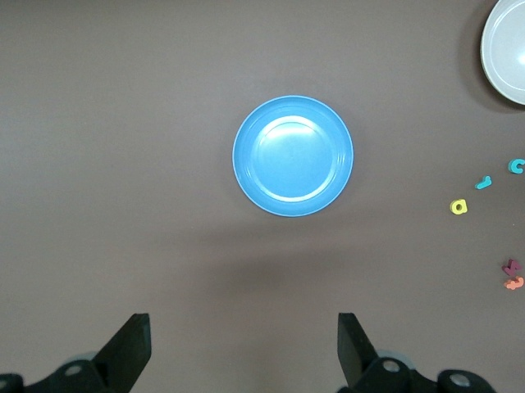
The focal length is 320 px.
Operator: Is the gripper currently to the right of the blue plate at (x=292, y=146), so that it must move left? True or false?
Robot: False
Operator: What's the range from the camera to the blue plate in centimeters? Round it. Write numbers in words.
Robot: Fifty-four centimetres
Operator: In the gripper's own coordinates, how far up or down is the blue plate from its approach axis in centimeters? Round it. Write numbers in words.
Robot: Up by twelve centimetres
